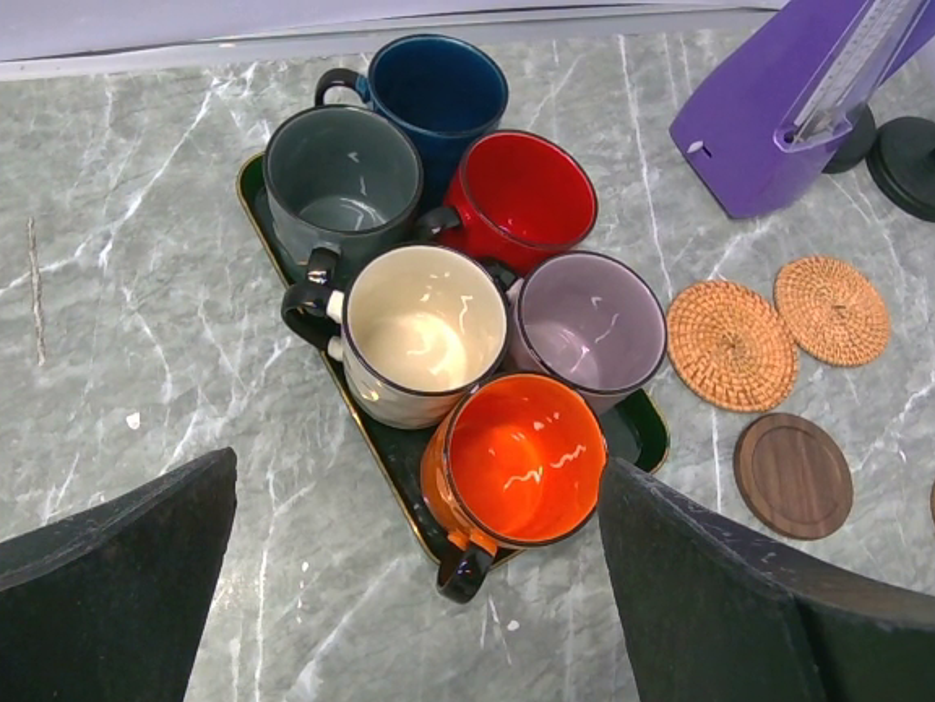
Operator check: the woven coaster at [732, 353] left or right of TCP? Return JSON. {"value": "right"}
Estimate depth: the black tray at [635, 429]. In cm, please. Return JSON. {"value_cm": 43.1}
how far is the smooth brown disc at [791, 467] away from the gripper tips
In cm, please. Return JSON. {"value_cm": 38.7}
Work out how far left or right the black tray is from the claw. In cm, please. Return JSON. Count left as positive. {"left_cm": -13.5}
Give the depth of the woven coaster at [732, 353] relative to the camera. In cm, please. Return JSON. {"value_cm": 46.9}
